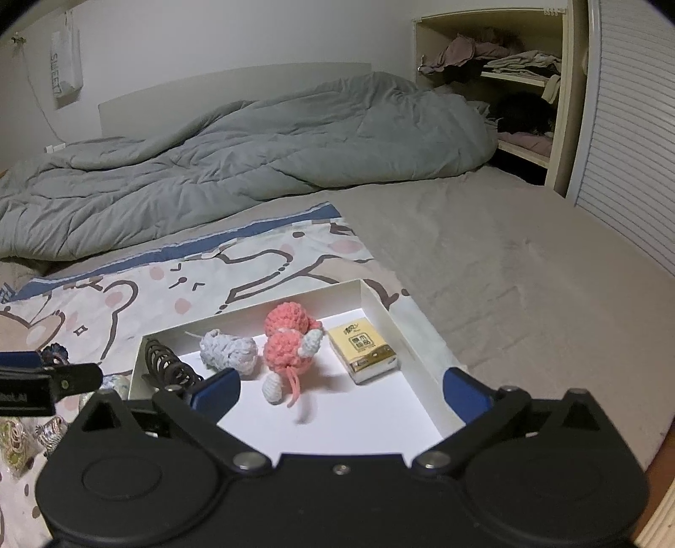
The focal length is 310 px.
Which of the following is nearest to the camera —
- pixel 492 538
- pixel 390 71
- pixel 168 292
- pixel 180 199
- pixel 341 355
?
pixel 492 538

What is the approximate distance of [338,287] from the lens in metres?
0.417

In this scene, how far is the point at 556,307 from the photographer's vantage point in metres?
0.439

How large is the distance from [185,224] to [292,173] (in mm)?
310

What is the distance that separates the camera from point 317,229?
0.610 meters

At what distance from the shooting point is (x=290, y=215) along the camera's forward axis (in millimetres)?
714

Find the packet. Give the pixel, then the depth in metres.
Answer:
(363,343), 0.353 metres

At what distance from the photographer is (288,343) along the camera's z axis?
31.7 centimetres

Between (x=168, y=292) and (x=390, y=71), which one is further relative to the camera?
(x=390, y=71)

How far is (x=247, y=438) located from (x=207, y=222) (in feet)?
1.969

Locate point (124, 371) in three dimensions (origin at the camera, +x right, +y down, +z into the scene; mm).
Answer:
(-314, 112, 355)

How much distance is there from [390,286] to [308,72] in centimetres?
109.1

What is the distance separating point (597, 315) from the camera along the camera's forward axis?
41.4cm

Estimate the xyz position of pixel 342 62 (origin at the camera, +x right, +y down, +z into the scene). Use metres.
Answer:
(-0.012, -0.976, 1.070)

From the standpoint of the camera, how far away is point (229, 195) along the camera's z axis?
74.0 cm

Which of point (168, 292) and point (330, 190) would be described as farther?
point (330, 190)

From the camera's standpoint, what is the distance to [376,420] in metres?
0.303

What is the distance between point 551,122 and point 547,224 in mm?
543
